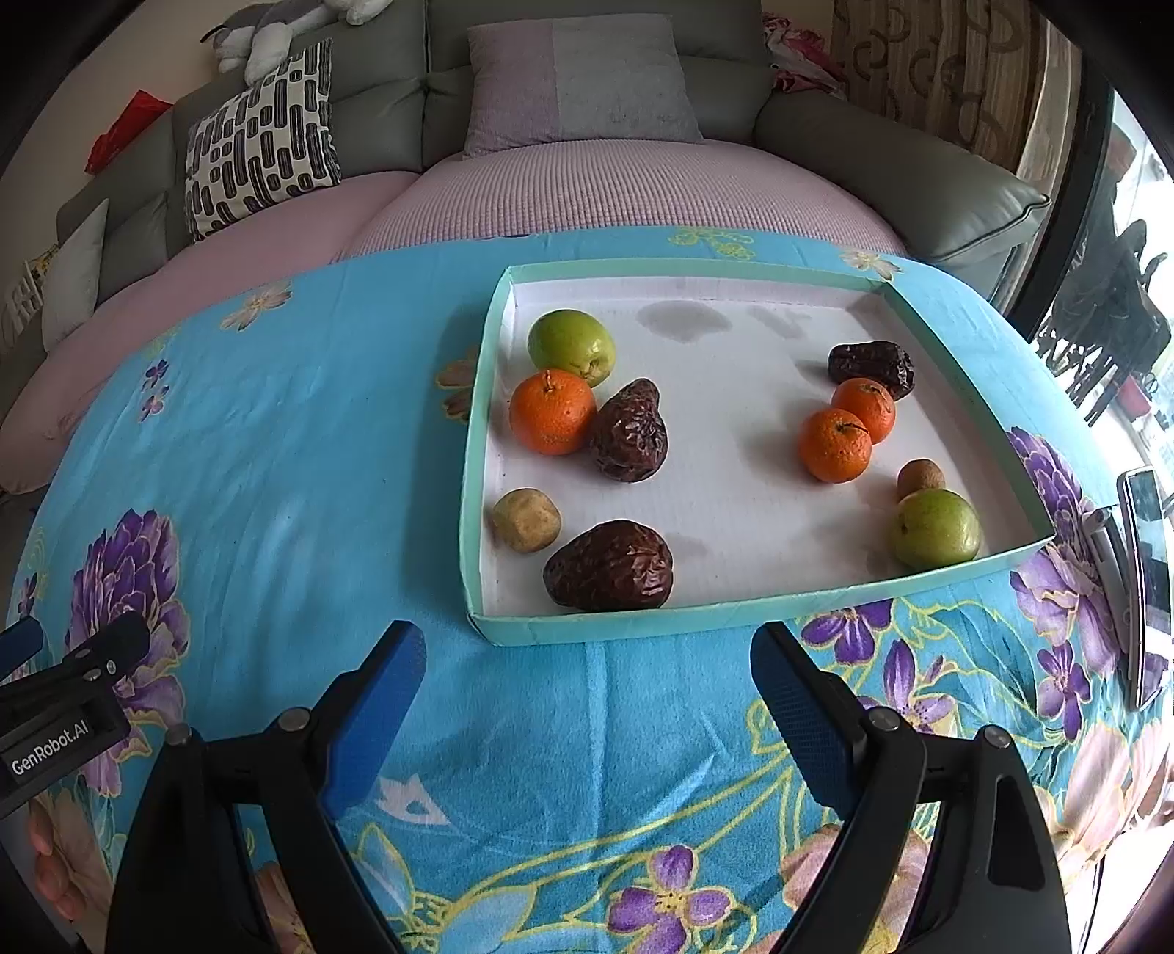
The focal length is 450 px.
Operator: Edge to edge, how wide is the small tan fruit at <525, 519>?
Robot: Around 0.025 meters, I'd say.
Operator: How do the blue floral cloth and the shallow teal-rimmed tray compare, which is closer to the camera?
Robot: The shallow teal-rimmed tray is closer.
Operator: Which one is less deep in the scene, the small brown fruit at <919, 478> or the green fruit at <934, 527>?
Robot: The green fruit, by the look of it.
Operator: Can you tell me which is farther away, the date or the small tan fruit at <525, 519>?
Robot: The date is more distant.
